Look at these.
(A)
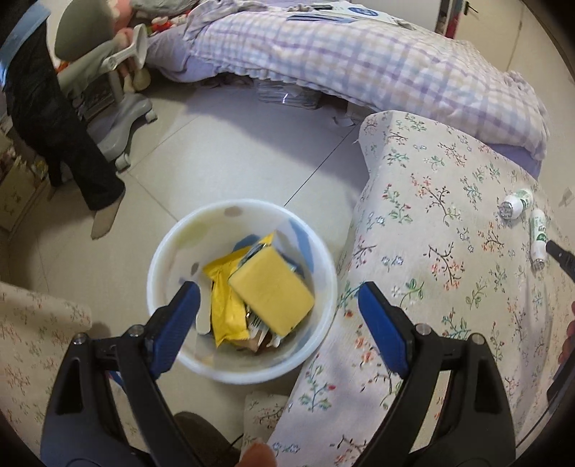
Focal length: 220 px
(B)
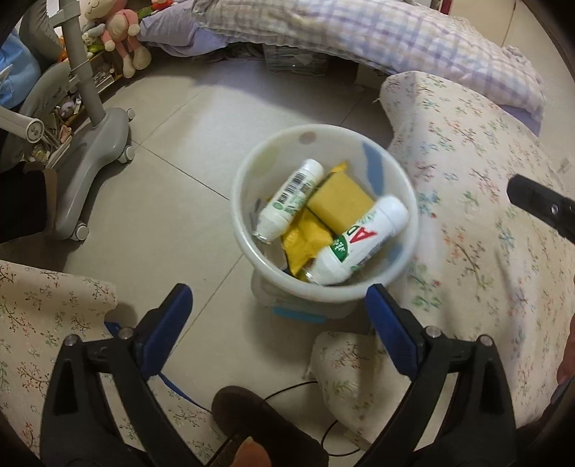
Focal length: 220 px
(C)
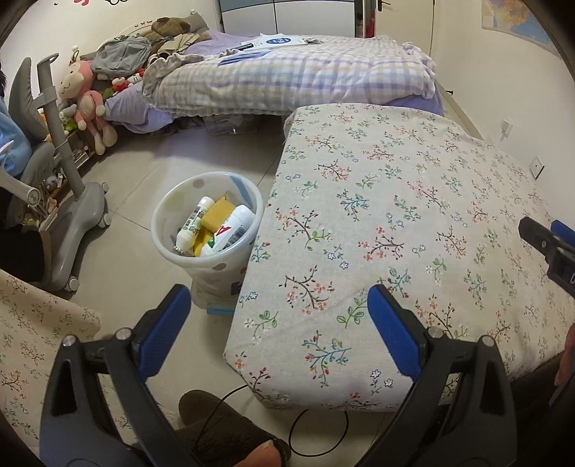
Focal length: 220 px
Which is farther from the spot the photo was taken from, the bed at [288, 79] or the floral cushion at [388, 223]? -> bed
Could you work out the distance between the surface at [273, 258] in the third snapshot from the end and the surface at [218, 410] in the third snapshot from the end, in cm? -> 41.4
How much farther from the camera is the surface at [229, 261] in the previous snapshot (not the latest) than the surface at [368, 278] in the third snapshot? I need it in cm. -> 26.2
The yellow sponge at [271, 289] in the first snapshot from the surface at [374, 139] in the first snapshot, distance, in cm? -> 36.3
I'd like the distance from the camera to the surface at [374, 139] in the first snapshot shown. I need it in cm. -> 39.9
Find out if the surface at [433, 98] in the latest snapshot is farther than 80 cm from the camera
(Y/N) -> N.
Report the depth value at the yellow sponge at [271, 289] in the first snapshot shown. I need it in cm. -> 22.4
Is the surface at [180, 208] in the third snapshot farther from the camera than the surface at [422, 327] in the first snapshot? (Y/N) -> Y.
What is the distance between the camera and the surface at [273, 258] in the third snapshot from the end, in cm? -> 23.7
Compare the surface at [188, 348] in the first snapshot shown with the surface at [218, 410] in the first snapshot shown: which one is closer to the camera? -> surface at [188, 348] in the first snapshot shown
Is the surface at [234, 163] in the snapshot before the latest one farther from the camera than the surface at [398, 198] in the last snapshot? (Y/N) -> Y.
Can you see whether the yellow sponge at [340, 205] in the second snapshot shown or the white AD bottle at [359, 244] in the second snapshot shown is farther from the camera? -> yellow sponge
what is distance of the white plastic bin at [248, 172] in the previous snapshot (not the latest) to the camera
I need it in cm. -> 20.7
